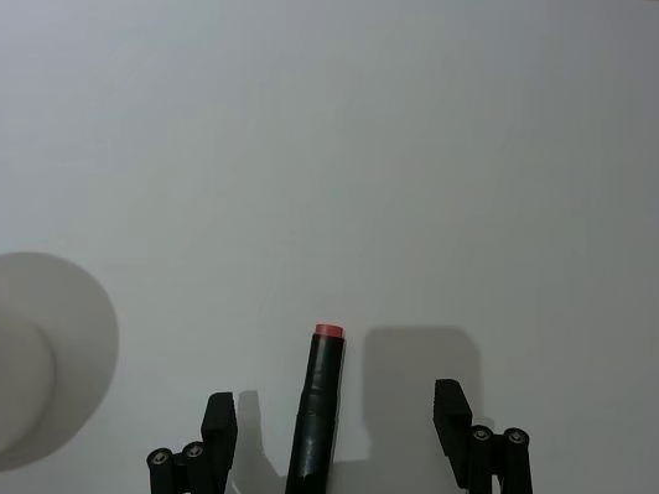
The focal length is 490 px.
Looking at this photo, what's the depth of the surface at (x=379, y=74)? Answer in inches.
~11 inches
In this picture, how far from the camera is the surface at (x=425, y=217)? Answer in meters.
~0.24 meters
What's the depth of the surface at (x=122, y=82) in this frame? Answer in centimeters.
~27 centimeters
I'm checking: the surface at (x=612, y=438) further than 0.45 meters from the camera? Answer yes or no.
No
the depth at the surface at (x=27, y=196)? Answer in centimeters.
~24 centimeters
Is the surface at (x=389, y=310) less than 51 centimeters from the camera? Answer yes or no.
Yes
